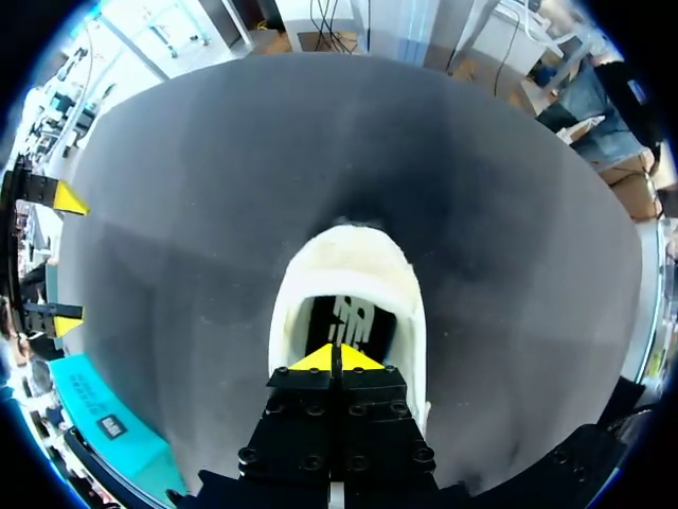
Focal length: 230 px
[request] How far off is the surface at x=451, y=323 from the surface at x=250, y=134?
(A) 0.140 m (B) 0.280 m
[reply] B
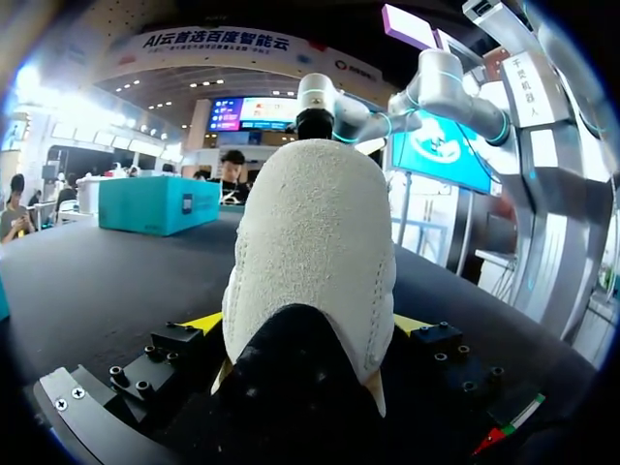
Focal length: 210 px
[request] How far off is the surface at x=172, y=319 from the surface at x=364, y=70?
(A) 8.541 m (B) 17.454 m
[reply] A
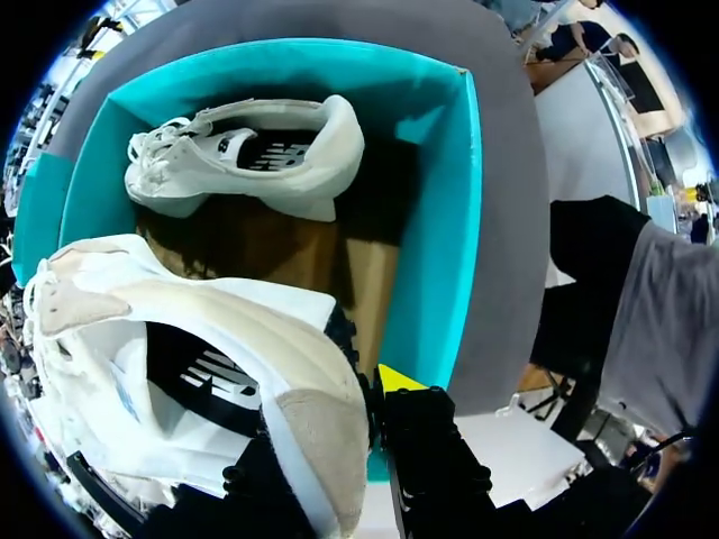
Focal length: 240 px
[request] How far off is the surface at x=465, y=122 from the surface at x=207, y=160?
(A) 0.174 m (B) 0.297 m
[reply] A
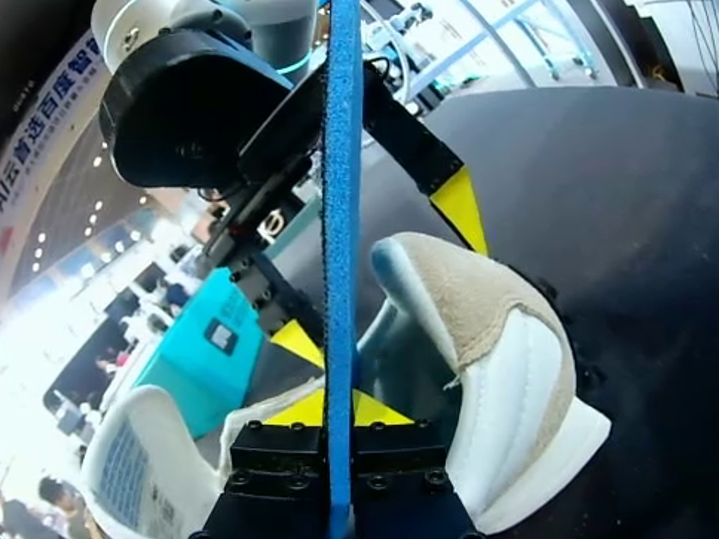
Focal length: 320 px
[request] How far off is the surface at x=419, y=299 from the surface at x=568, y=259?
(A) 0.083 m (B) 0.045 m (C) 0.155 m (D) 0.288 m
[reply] C
